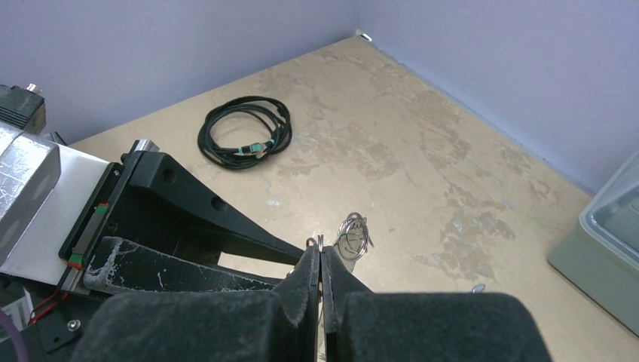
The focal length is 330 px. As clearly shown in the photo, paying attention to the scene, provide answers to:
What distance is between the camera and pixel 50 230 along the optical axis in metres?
0.13

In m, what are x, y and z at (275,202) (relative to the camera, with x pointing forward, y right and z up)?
(0.532, -0.081, -0.028)

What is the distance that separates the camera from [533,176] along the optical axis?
0.59m

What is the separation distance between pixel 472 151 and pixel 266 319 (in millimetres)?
654

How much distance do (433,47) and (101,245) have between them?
75.5 cm

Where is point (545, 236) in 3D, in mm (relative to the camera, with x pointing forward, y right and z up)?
(515, 349, -81)

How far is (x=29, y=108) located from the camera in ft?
0.35

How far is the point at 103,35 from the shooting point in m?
0.54

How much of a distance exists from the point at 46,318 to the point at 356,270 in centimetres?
39.8

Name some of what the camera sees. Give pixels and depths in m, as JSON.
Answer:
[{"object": "thin red strip", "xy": [75, 265], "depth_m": 0.136}]

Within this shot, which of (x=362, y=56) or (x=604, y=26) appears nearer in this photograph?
(x=604, y=26)

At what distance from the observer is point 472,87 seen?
2.282 ft

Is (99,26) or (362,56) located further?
(362,56)

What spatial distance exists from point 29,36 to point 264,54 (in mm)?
414

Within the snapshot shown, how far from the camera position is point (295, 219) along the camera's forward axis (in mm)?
514

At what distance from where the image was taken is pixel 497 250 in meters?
0.50

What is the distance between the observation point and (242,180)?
556mm

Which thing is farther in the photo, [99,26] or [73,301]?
[99,26]
